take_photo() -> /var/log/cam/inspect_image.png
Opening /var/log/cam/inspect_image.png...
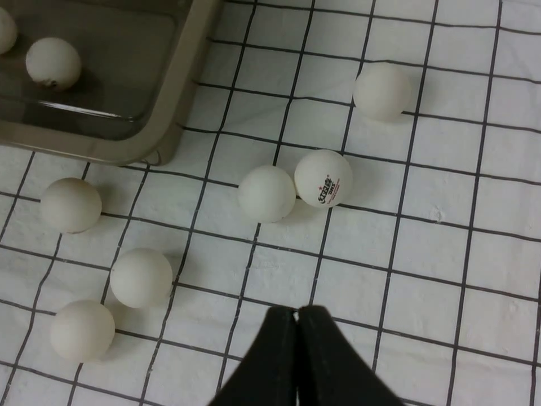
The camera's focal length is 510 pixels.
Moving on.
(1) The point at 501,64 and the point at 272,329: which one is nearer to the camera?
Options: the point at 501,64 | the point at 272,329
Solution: the point at 272,329
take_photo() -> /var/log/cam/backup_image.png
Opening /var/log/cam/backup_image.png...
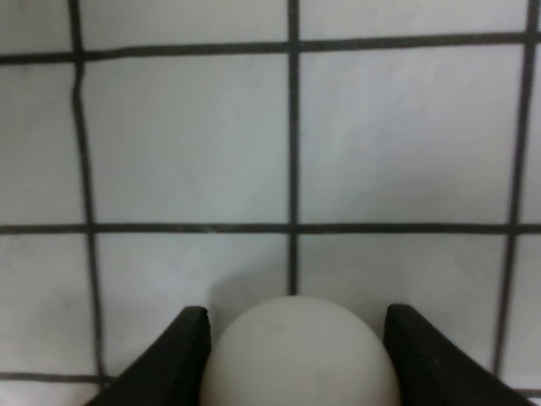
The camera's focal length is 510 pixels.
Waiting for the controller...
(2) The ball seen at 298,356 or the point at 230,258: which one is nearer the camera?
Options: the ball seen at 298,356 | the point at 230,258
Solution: the ball seen at 298,356
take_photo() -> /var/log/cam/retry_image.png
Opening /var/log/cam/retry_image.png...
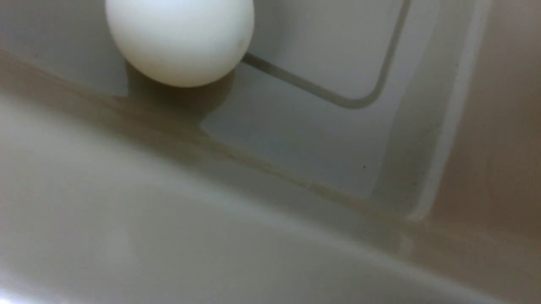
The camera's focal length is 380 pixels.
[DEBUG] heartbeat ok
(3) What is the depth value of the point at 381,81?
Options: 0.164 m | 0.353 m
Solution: 0.164 m
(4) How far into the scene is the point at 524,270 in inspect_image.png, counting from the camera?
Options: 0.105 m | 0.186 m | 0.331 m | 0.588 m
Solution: 0.331 m
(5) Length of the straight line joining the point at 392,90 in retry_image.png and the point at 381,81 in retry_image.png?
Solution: 0.007 m
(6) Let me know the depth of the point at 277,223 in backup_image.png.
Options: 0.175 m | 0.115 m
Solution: 0.115 m
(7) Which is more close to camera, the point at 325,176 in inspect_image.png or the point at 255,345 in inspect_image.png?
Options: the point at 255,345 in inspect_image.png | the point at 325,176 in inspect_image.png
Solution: the point at 255,345 in inspect_image.png
